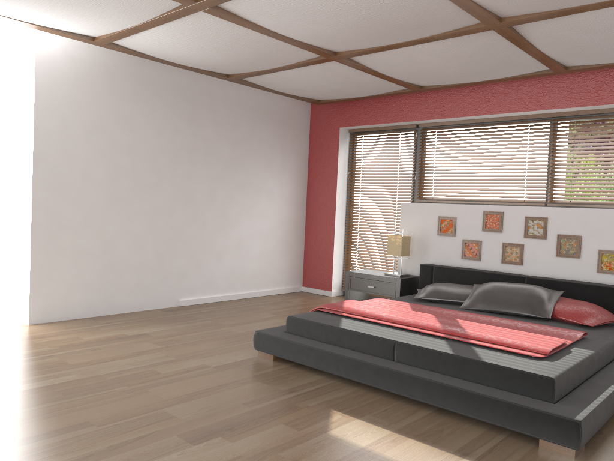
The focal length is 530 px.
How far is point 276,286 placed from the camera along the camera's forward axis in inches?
261

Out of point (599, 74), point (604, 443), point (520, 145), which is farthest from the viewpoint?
point (520, 145)

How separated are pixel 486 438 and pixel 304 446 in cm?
91

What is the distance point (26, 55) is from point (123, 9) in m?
1.51

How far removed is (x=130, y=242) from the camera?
512 cm

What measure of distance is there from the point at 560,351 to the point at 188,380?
2.24m

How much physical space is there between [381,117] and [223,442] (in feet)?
14.9

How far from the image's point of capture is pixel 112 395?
2.95 meters

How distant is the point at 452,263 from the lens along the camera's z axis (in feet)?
17.9

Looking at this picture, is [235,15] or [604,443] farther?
[235,15]

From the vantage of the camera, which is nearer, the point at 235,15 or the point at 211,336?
the point at 235,15

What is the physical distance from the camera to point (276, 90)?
587 centimetres

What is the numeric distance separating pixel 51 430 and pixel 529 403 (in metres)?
2.28

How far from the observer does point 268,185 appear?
21.1ft

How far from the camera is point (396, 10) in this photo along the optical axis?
3292 mm

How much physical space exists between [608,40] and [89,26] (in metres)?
3.69

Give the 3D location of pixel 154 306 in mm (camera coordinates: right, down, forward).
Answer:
(-1538, 765, 5360)

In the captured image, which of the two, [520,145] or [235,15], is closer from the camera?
[235,15]

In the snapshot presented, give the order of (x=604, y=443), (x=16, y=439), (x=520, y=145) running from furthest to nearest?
(x=520, y=145)
(x=604, y=443)
(x=16, y=439)

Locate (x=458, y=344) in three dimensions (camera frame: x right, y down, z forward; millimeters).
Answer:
(916, 688, 3218)

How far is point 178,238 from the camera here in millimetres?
5526

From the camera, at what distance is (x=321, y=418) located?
277 centimetres

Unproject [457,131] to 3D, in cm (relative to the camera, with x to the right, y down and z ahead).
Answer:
(161, -107, 571)
